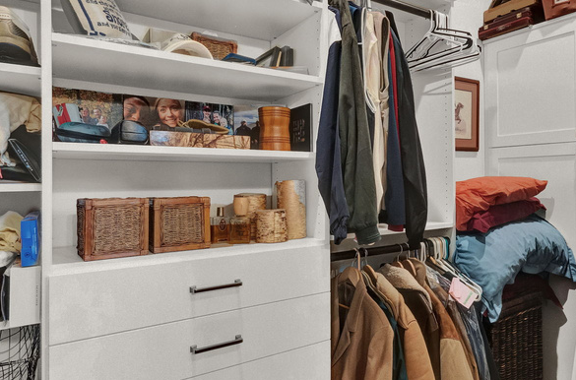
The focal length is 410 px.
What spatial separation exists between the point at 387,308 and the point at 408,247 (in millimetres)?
298

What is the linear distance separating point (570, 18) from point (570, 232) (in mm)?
1072

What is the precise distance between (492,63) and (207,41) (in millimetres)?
1717

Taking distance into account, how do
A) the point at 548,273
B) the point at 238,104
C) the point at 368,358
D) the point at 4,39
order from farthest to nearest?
1. the point at 548,273
2. the point at 238,104
3. the point at 368,358
4. the point at 4,39

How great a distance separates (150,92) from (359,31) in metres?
0.78

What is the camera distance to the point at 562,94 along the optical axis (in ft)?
6.23

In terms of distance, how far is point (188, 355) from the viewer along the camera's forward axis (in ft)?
3.87

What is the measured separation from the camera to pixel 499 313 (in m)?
1.72

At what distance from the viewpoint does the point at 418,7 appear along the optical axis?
1.79 m

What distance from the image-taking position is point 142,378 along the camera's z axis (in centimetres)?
112

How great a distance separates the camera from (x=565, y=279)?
1979 mm

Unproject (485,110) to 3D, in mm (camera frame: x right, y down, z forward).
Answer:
(1221, -488, 2368)

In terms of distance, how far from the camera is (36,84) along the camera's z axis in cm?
120

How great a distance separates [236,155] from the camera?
1307 millimetres

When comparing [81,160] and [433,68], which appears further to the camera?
[433,68]

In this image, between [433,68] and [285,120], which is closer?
[285,120]

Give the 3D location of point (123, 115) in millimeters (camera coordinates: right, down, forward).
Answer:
(-498, -233, 1340)

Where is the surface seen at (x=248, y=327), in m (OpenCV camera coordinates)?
(-0.11, 0.41, 1.26)

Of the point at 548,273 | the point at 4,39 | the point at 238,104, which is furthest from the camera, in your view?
the point at 548,273

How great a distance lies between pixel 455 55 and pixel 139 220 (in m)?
1.46

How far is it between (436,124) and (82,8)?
1.47 metres

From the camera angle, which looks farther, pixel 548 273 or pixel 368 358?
pixel 548 273

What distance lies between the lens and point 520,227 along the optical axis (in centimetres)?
188
